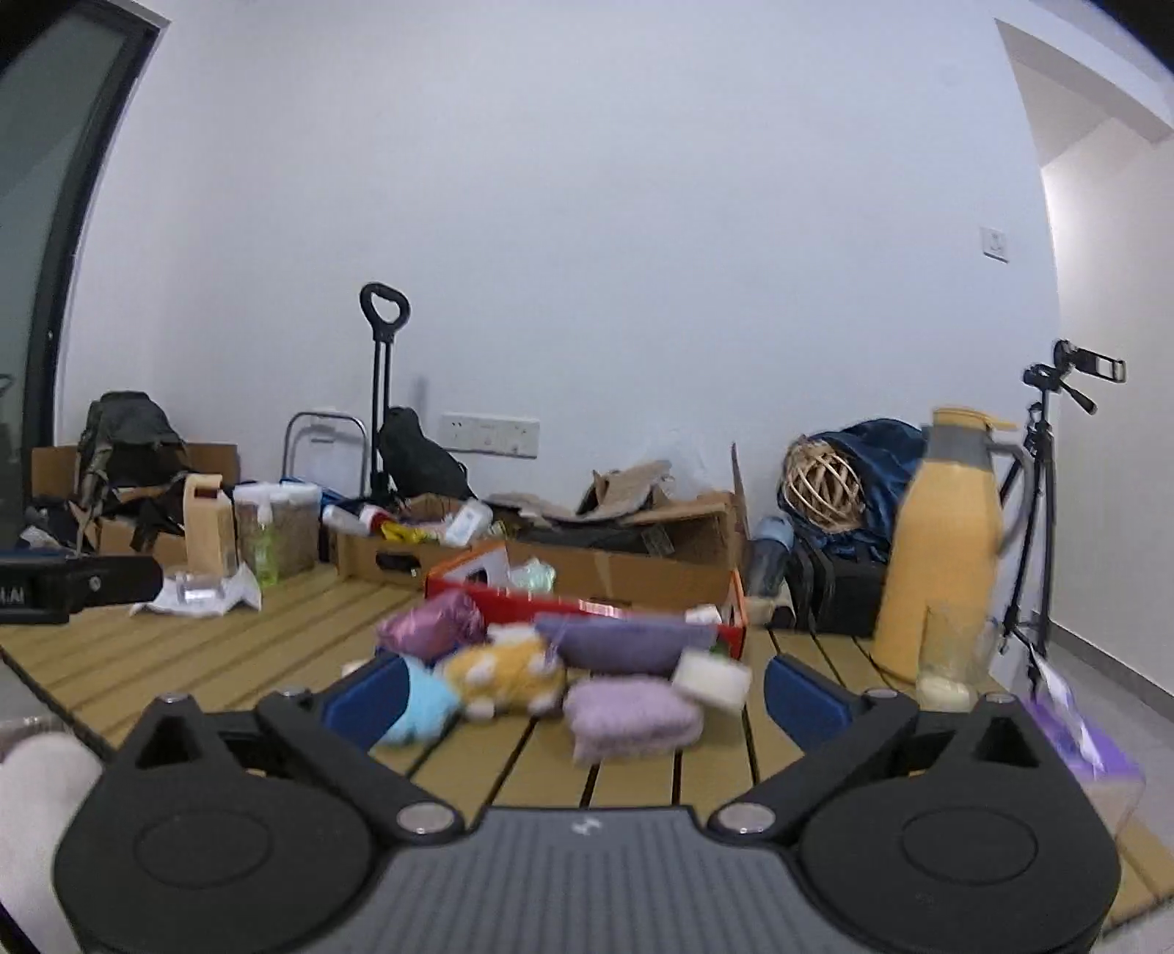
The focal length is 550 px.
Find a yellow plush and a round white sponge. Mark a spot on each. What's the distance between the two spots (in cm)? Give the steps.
Yellow plush: pixel (499, 677), depth: about 41.4 cm
Round white sponge: pixel (715, 680), depth: about 38.0 cm
Difference across the image: about 16.3 cm
Depth difference = 41.4 - 38.0 = 3.4 cm
Straight-line distance = sqrt(difference across the image^2 + depth difference^2) = sqrt(16.3^2 + 3.4^2) = 16.7 cm
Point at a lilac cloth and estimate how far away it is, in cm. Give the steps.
Pixel: (601, 643)
Opposite edges: (550, 643), (711, 647)
Span in pixels = sqrt((711 - 550)^2 + (647 - 643)^2) = 161 px
True span: about 12.5 cm
Depth = focal length * true span / span in pixels = 550 * 12.5 / 161 = 42.7 cm
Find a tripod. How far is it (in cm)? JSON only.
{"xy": [1045, 452], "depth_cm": 79.6}
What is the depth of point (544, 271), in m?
1.229
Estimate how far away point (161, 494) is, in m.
0.931
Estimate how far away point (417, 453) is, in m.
1.112
